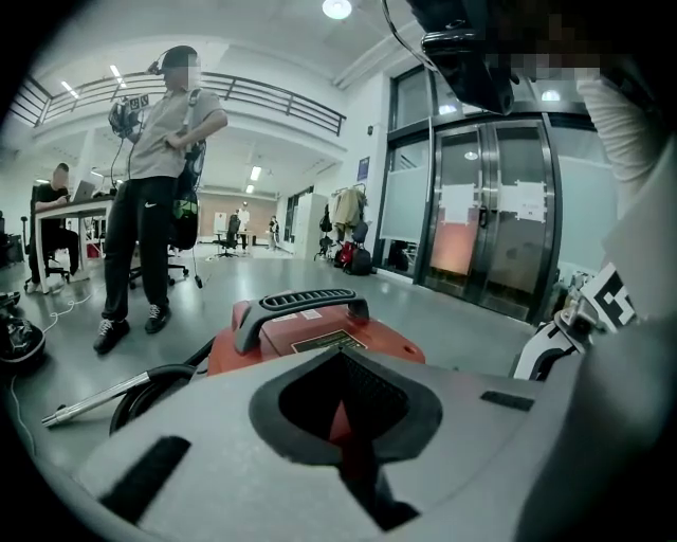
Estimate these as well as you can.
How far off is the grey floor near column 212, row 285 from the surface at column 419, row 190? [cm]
distance from the surface at column 419, row 190 to the grey floor near column 212, row 285 is roughly 297 centimetres
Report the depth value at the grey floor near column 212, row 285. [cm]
The distance between the lens and the grey floor near column 212, row 285 is 123 centimetres.
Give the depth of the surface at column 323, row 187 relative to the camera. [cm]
The camera sees the surface at column 323, row 187 at a depth of 404 centimetres.
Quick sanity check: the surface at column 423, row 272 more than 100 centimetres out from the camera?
Yep.
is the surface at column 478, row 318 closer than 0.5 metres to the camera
Nope.
